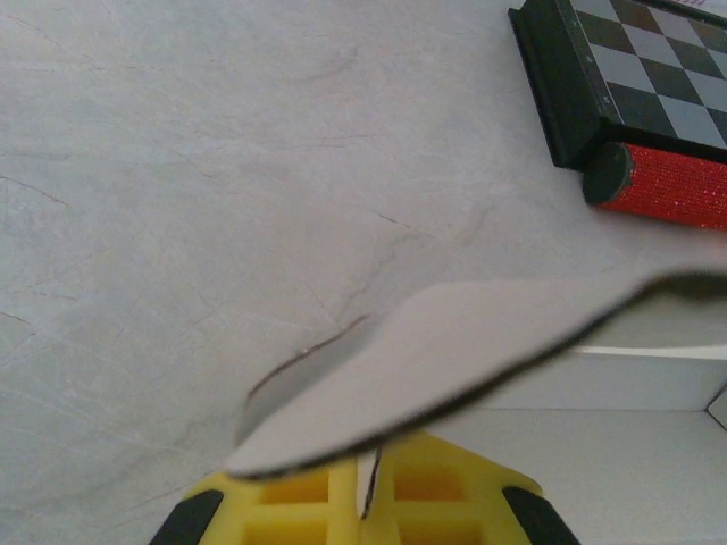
depth order the worktop at pixel (172, 204) vs the red roller at pixel (665, 183) - farther: red roller
line length the red roller at pixel (665, 183) to the worktop at pixel (172, 204) (m): 0.269
depth at the spot at (83, 126) (m): 0.211
farthest of the spot at (641, 436) and the spot at (495, 195): spot at (495, 195)
